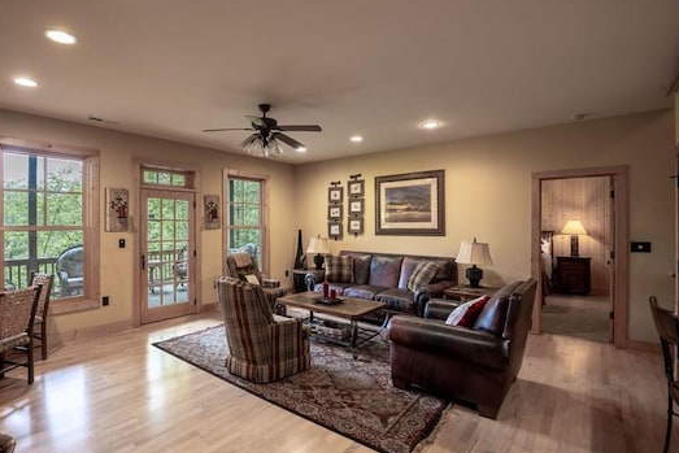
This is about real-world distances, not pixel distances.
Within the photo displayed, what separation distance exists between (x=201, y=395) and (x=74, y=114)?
3.33 metres

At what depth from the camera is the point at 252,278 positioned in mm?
5464

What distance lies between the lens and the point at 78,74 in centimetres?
286

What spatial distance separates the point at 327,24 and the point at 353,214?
439 centimetres

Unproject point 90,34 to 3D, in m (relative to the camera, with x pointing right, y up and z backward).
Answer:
(-1.60, 1.23, -2.26)

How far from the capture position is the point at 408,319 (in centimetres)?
301

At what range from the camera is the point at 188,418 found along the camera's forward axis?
2.55 metres

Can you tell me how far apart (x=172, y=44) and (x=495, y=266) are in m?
4.59

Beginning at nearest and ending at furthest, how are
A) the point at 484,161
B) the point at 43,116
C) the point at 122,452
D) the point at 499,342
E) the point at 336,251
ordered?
1. the point at 122,452
2. the point at 499,342
3. the point at 43,116
4. the point at 484,161
5. the point at 336,251

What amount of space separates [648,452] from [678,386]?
0.70m

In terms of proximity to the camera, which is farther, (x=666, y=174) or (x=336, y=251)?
(x=336, y=251)

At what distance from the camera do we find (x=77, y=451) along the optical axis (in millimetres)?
2133

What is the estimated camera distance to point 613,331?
4.45m

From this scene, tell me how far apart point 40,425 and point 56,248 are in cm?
244

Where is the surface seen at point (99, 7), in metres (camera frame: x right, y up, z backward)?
(-1.35, 1.23, -1.98)

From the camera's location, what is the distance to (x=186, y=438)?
2322mm

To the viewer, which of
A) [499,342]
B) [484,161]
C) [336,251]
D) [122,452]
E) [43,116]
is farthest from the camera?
[336,251]

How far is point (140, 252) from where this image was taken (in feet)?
15.8

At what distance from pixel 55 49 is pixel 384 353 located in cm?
386

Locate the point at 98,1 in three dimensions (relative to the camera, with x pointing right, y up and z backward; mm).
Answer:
(-1325, 1228, -1936)

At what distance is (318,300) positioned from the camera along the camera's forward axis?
4182 mm

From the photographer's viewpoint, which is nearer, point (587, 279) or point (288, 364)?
point (288, 364)

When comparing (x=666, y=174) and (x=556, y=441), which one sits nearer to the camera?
(x=556, y=441)
